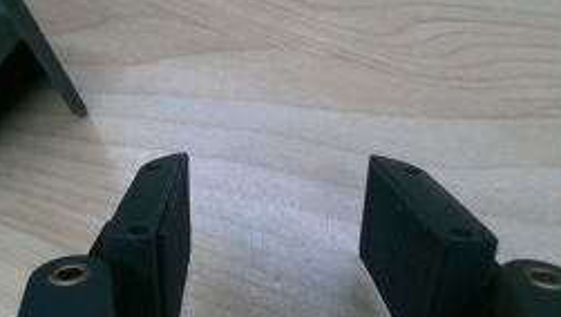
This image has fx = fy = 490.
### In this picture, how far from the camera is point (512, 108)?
14.2 cm.

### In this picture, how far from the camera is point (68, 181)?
13.4 cm.

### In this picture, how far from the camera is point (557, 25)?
15.8 cm.

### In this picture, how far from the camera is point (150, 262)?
7.1 cm.

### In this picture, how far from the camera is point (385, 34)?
15.9 cm.

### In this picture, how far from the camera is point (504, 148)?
13.5 cm.

